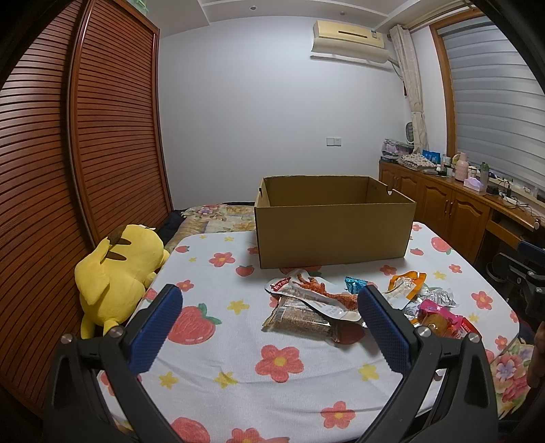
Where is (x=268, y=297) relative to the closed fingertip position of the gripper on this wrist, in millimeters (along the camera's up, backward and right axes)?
(-77, -183, -3)

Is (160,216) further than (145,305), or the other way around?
(160,216)

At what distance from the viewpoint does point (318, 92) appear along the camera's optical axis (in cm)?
181.3

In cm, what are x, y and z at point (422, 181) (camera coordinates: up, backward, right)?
(38.1, -142.3, 130.4)

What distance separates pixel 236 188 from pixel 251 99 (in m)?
0.964

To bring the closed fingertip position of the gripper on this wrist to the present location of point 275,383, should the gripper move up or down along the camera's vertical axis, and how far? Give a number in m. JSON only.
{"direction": "down", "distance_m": 0.136}

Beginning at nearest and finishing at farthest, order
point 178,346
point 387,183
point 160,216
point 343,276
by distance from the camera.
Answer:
1. point 178,346
2. point 343,276
3. point 160,216
4. point 387,183

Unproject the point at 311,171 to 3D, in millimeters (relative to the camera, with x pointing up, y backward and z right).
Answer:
(581, -2178, 437)

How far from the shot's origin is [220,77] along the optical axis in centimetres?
169.6

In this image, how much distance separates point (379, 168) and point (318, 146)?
2.572 ft

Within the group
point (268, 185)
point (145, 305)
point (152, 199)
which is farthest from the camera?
point (152, 199)

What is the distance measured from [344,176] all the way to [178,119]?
6.627 ft

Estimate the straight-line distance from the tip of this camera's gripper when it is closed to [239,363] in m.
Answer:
0.151

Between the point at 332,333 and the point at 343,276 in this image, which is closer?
the point at 332,333

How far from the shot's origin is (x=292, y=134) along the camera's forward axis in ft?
6.558

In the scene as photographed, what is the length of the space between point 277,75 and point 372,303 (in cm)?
225.9

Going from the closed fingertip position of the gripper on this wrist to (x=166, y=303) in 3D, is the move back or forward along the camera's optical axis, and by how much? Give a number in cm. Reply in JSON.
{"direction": "back", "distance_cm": 4.4}

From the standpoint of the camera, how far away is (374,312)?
8.3cm

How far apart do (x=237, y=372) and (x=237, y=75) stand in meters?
2.283

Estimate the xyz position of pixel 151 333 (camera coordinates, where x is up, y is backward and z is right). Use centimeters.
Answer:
(-4.4, -6.8, -5.0)

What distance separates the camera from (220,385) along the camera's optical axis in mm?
176

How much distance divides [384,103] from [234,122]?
170.5 cm

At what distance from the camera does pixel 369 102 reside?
1.843 metres

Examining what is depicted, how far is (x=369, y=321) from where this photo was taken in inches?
3.45

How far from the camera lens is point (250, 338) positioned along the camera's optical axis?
0.789ft

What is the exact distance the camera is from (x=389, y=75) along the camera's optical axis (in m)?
1.684

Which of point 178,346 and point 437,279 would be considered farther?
point 437,279
